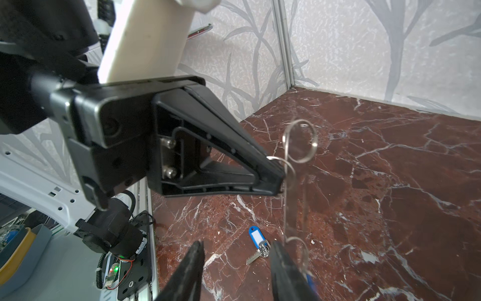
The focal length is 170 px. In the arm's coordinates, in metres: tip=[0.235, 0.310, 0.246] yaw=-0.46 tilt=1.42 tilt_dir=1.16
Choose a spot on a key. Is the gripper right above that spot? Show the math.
Key: at (256, 255)
Where the gripper would land: below the picture
Error right in the picture: about -0.038 m
Error up in the picture: about 0.099 m
Picture right, in the arm's axes = (cos(yaw), sin(yaw)) = (cos(-0.46), sin(-0.46)) = (0.896, -0.444)
Picture up, in the arm's axes = (-sin(yaw), cos(yaw)) = (0.444, 0.896)
Move = error right * picture right + error up * picture up = -0.038 * (0.896, -0.444) + 0.099 * (0.444, 0.896) = (0.010, 0.106) m
Goal = tip + move = (0.235, 0.310) + (0.010, 0.106) = (0.245, 0.416) m
Length of the move = sqrt(0.010^2 + 0.106^2) = 0.106 m
Lined up (within 0.02 m)? 0.106 >= 0.02, so no
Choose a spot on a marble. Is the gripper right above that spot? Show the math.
Marble: at (393, 170)
Where the gripper would land: below the picture
Error right in the picture: about 0.257 m
Error up in the picture: about 0.199 m
Picture right, in the arm's axes = (cos(yaw), sin(yaw)) = (cos(-0.46), sin(-0.46)) = (0.896, -0.444)
Picture up, in the arm's axes = (-sin(yaw), cos(yaw)) = (0.444, 0.896)
Move = error right * picture right + error up * picture up = 0.257 * (0.896, -0.444) + 0.199 * (0.444, 0.896) = (0.319, 0.064) m
Goal = tip + move = (0.235, 0.310) + (0.319, 0.064) = (0.554, 0.374) m
Length of the move = sqrt(0.319^2 + 0.064^2) = 0.325 m
Lined up (within 0.02 m)? 0.325 >= 0.02, so no
